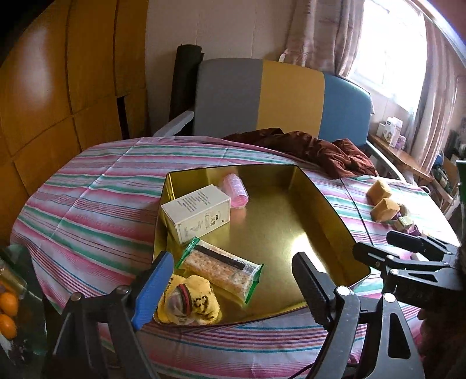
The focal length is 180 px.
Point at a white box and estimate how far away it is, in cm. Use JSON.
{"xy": [198, 215], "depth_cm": 25.1}
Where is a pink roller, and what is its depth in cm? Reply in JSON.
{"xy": [236, 190], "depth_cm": 32.4}
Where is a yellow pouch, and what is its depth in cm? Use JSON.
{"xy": [193, 303], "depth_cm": 15.2}
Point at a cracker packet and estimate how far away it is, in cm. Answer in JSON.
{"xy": [221, 270], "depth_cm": 21.1}
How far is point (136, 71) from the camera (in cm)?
87.9
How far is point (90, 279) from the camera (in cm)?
19.7
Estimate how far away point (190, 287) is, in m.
0.166
